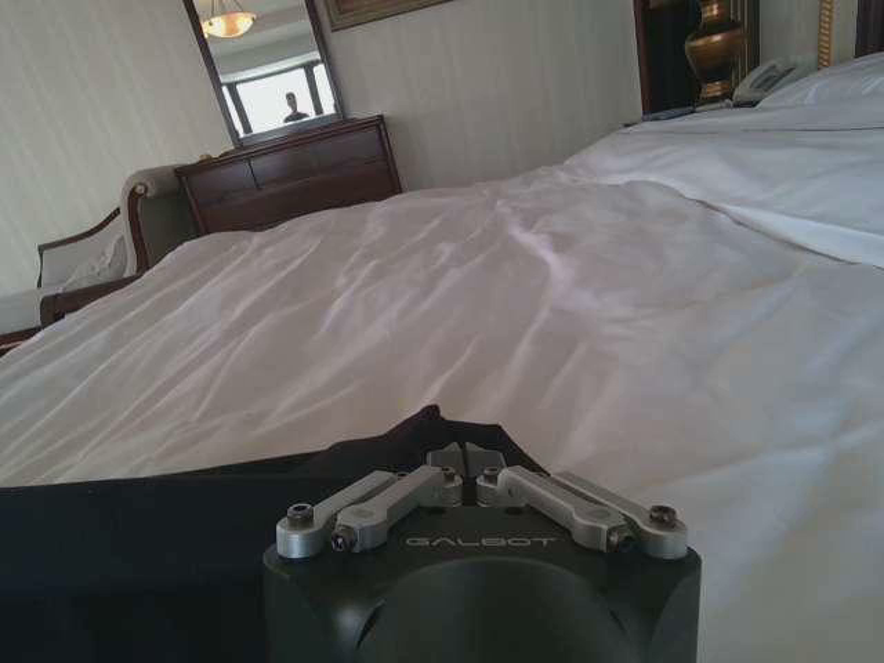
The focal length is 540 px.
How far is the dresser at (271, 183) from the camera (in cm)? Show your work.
True size ~ 114.5 cm
Endpoints: (190, 204), (392, 152)
Apparent size = sqrt((392 - 190)**2 + (204 - 152)**2) = 209 px
Depth = focal length * true size / apparent size = 540 * 114.5 / 209 = 295.8 cm
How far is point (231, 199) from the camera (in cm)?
295.7
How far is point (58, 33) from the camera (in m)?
3.048
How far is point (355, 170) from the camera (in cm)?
294.1
